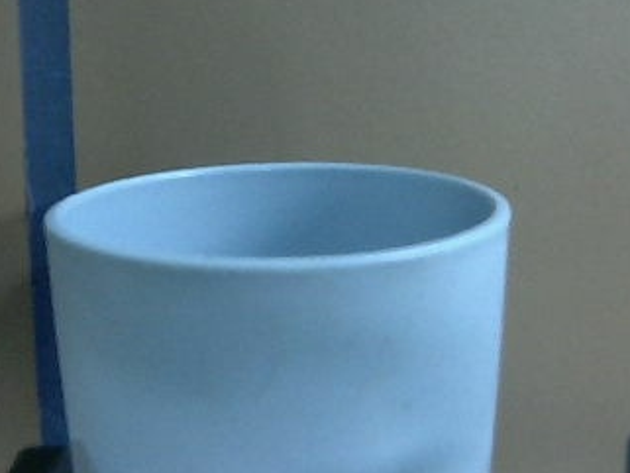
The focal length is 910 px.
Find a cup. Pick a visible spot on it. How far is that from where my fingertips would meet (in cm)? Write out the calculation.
Where the fingertips would meet: at (342, 462), depth ≈ 16.0 cm
Cup: at (281, 328), depth ≈ 12.5 cm
Forward = object depth − fingertip depth = 12.5 − 16.0 = -3.5 cm
Right of the fingertips ≈ -1.1 cm
Down from the fingertips ≈ -3.1 cm
Total distance = √(forward² + right² + down²) = √((-3.5)² + (-1.1)² + (-3.1)²) = 4.8 cm
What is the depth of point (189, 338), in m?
0.125
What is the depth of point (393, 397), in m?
0.135
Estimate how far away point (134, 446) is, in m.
0.132
